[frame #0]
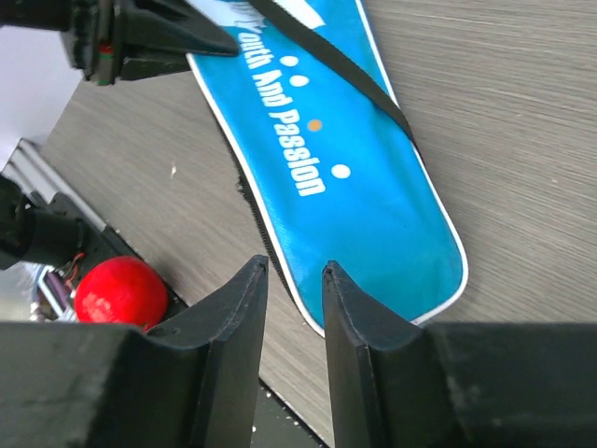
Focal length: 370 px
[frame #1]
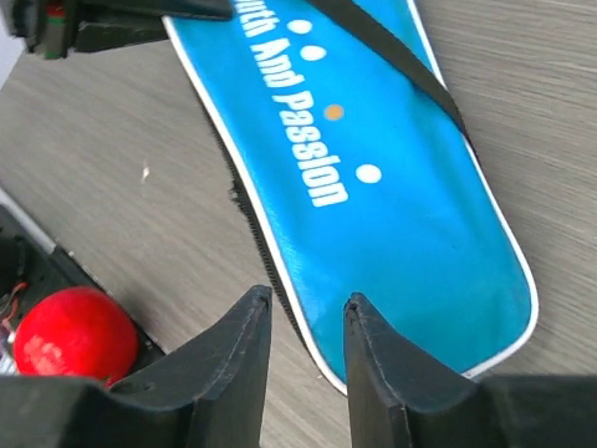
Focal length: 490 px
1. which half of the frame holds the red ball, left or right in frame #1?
left
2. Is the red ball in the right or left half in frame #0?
left
